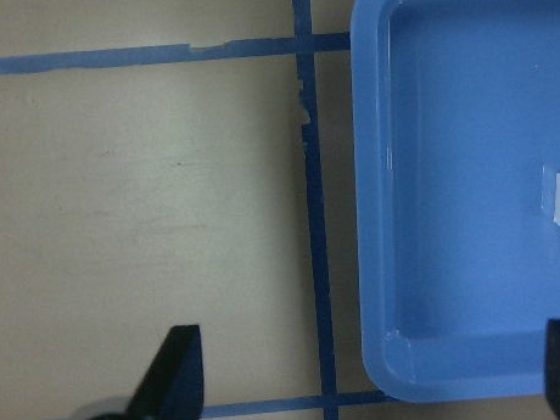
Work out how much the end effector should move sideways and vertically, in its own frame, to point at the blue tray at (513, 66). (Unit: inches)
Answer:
The gripper should go 3.7 inches right and 3.0 inches up.
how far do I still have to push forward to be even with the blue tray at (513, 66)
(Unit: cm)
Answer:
The blue tray at (513, 66): 17.8 centimetres.
